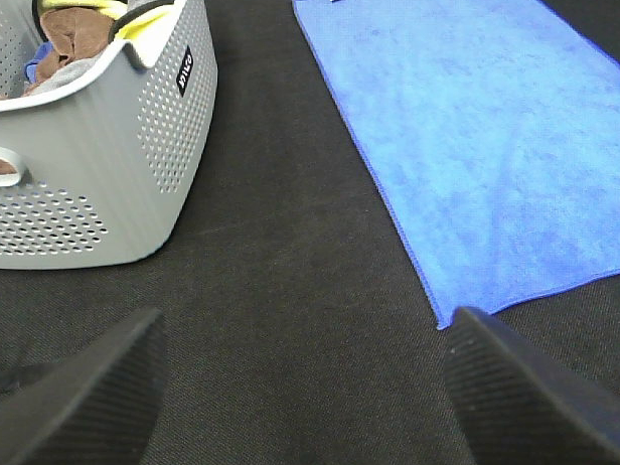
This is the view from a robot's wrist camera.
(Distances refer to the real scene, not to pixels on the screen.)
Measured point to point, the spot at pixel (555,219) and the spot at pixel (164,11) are 43.5 cm apart.
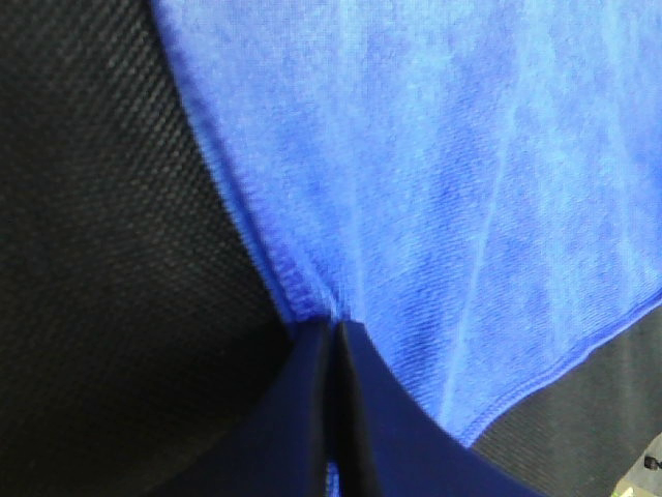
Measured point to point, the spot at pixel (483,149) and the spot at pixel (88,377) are 12.4 cm apart.
